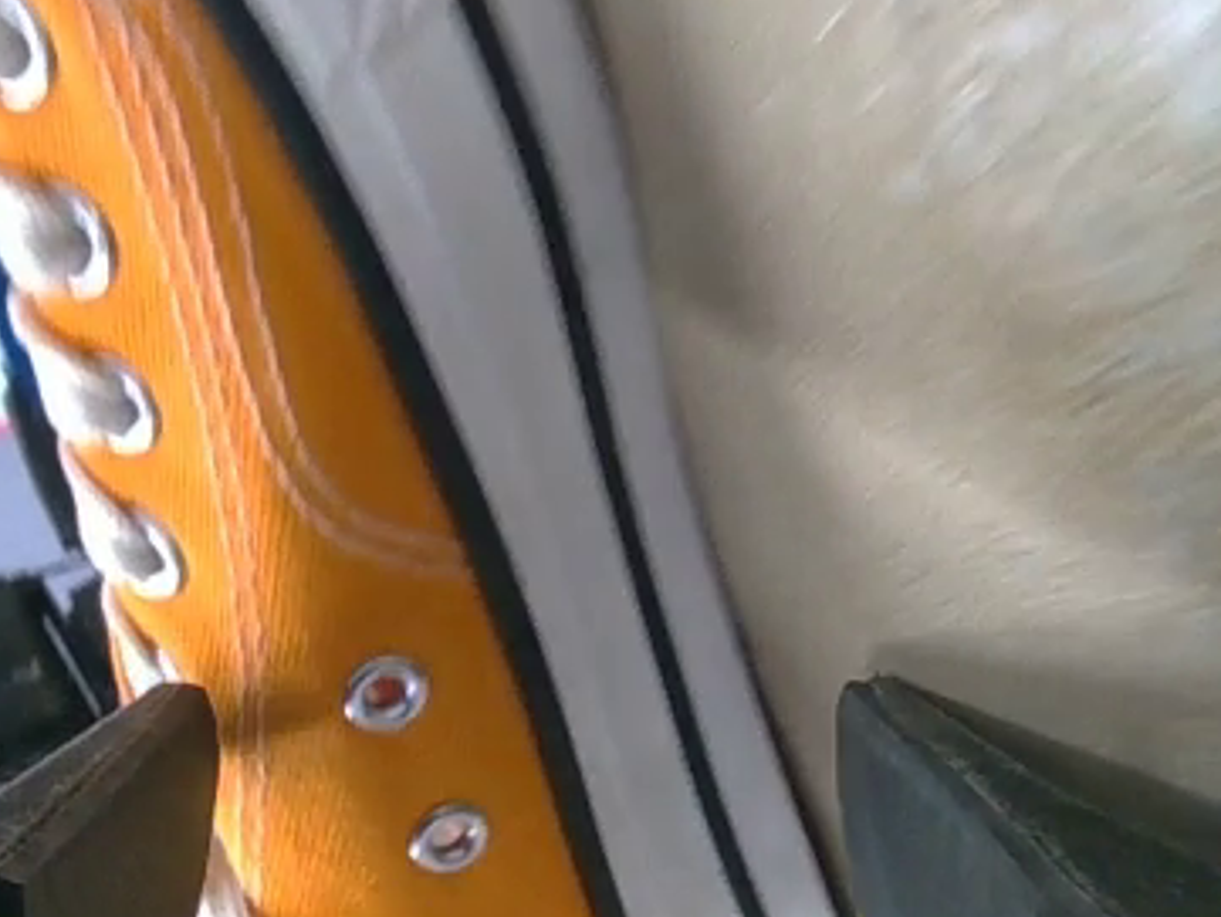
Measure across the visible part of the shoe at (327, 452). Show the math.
Physical size ≈ 6.2 cm
Edges: (85, 540), (651, 337)
Size in the image = √((651 − 85)² + (540 − 337)²) = 601 px
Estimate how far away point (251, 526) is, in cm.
14.1
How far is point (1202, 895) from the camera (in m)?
0.09
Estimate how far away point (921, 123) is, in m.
0.10
